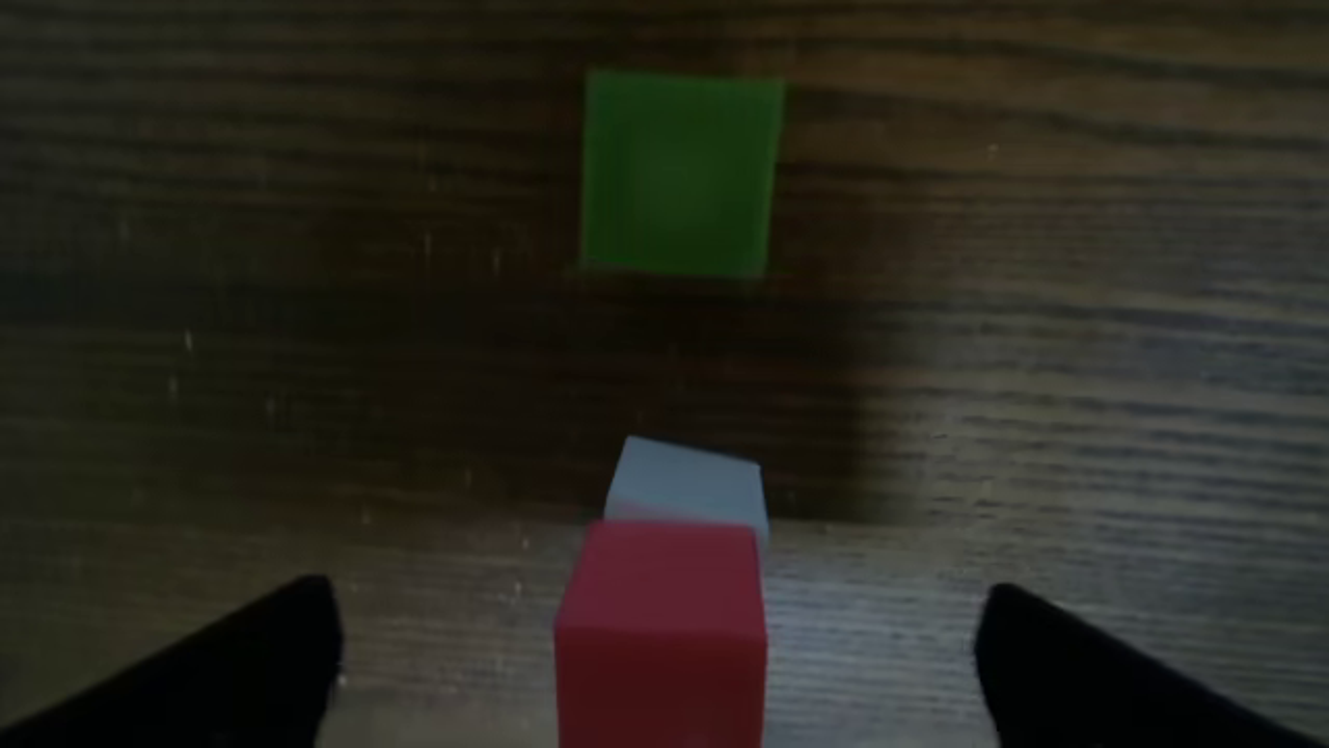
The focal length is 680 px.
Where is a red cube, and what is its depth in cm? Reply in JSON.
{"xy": [661, 632], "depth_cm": 8.0}
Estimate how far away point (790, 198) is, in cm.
11.5
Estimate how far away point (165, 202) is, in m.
0.12
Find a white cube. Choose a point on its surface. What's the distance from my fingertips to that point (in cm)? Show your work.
Where the fingertips would meet: pixel (650, 625), depth ≈ 9.6 cm
White cube: pixel (686, 493), depth ≈ 11.2 cm
Forward = object depth - fingertip depth = 11.2 - 9.6 = 1.6 cm
Right of the fingertips ≈ 0.6 cm
Down from the fingertips ≈ -1.6 cm
Straight-line distance = √(forward² + right² + down²) = √(1.6² + 0.6² + (-1.6)²) = 2.3 cm
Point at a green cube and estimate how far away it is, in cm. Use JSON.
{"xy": [684, 171], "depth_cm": 9.1}
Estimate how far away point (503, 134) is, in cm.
11.7
